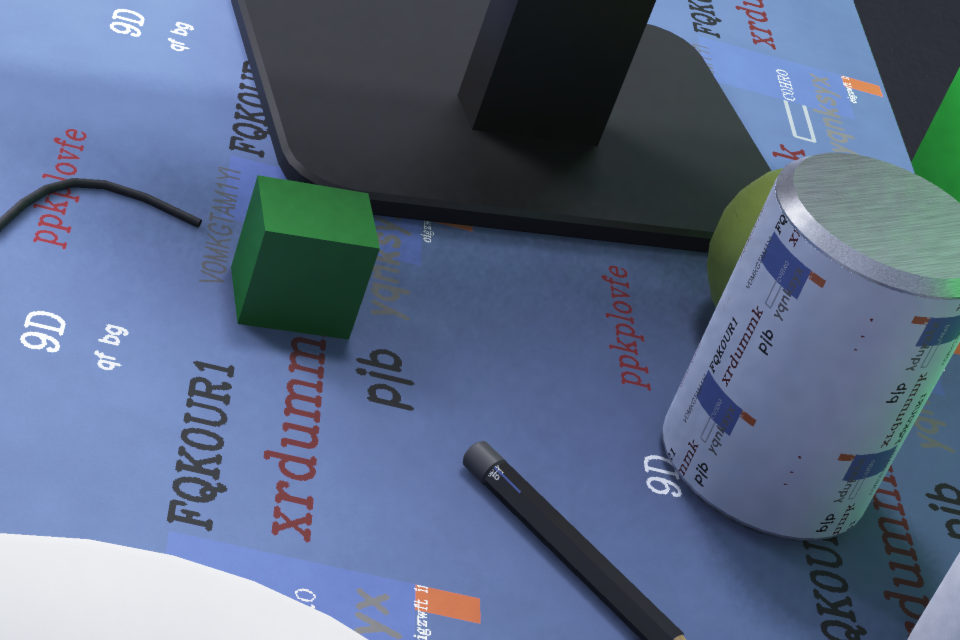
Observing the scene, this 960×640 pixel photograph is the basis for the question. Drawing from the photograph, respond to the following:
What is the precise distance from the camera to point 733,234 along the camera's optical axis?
0.721 meters

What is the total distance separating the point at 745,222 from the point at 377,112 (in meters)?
0.157

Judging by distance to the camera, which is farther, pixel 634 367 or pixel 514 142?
pixel 514 142

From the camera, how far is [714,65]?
36.76 inches

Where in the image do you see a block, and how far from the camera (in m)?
(304, 258), 0.655 m

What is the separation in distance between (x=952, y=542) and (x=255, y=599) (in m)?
0.269

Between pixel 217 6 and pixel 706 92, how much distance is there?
0.216 meters

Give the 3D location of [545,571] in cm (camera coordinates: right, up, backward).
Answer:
(2.0, -7.7, -61.6)

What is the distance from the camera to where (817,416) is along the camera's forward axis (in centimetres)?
63.0

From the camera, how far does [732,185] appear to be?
32.51 inches

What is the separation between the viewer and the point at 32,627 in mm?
517

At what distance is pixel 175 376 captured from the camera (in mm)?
636

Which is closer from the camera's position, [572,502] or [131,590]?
[131,590]

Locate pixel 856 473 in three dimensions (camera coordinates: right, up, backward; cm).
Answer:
(12.1, -4.9, -64.7)

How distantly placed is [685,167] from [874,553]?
212 millimetres

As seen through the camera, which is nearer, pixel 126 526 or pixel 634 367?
pixel 126 526

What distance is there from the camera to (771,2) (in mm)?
1011

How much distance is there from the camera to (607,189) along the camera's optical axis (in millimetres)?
792
